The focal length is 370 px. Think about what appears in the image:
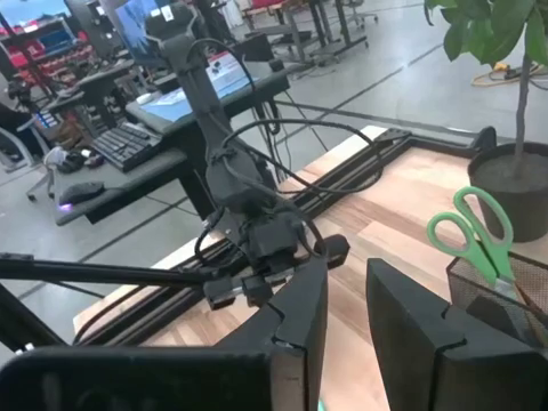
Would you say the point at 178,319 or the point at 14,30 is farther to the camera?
the point at 14,30

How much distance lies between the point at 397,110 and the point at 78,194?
274.5 centimetres

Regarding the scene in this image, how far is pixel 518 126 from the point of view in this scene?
417mm

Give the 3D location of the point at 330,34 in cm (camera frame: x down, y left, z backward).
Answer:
(-238.0, -79.8, -511.4)

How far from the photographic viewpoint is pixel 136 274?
0.556 metres

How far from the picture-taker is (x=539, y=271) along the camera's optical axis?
326 millimetres

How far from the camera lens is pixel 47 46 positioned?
4010mm

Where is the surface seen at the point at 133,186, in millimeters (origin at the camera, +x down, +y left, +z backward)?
(-49, 364, -1011)

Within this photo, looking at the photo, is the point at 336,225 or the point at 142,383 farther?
the point at 336,225

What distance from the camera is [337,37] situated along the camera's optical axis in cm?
524.9

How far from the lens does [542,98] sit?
8.148ft

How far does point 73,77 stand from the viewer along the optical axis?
391.2cm

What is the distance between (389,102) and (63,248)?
116.87 inches

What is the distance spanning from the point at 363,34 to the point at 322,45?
594 millimetres

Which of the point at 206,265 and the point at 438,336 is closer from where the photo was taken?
the point at 438,336

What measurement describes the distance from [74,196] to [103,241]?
1.983m

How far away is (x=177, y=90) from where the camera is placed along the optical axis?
4.362 ft
